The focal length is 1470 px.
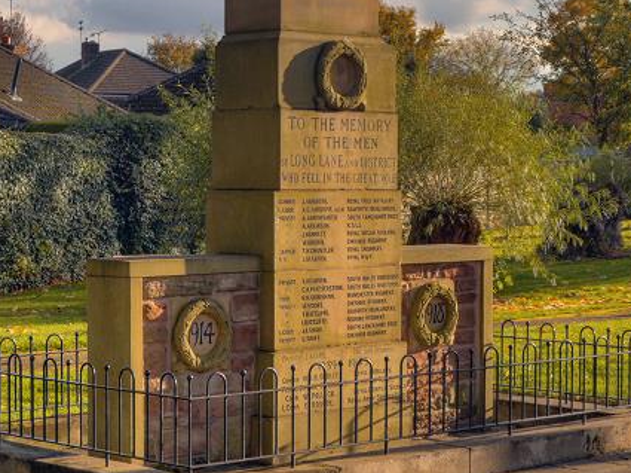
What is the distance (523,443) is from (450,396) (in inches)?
61.0

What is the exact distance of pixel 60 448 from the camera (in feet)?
38.4

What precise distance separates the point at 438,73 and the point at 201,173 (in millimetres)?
4592

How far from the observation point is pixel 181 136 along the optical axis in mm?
28268

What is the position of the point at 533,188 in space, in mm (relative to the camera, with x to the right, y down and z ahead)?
(3514, -777, 23792)

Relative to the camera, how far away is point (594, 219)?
113ft

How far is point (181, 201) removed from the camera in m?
27.4

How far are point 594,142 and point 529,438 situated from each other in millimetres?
30165

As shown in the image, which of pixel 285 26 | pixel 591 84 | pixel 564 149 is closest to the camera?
pixel 285 26

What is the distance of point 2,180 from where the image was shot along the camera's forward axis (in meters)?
28.0

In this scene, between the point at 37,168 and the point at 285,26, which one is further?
the point at 37,168

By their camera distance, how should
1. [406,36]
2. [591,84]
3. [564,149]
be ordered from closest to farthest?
[564,149] → [591,84] → [406,36]

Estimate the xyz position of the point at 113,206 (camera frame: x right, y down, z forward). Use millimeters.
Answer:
(-4239, -639, 30890)

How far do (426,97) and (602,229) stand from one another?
13.1m

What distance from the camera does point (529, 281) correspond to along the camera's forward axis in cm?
3002

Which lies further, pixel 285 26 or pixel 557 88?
pixel 557 88

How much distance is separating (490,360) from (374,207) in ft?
8.05

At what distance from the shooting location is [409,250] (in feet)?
41.5

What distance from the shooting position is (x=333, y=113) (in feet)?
38.3

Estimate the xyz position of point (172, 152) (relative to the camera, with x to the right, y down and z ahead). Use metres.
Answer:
(-2.88, -1.70, 29.78)

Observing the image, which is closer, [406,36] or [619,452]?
[619,452]

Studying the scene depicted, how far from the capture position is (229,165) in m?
11.7

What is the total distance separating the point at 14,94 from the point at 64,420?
3259 cm
